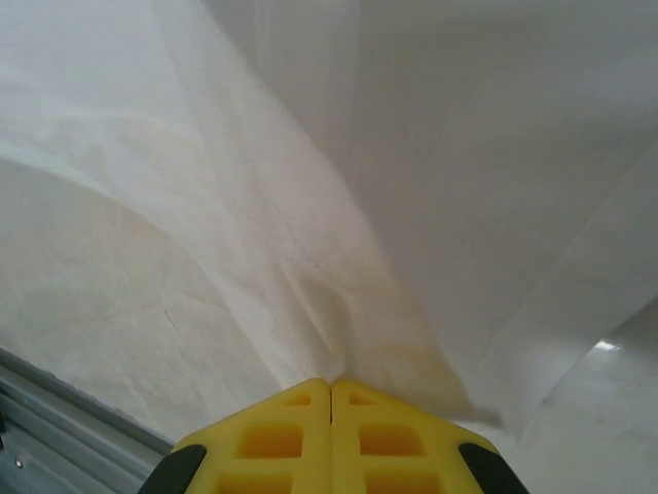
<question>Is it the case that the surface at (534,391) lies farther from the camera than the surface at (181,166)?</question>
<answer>No.</answer>
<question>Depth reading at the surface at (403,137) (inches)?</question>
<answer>4.4 in.</answer>
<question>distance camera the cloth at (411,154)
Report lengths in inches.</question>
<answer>4.4 in.</answer>
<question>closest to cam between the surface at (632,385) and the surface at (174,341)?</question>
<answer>The surface at (632,385).</answer>
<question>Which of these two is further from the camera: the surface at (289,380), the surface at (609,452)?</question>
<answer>The surface at (289,380).</answer>
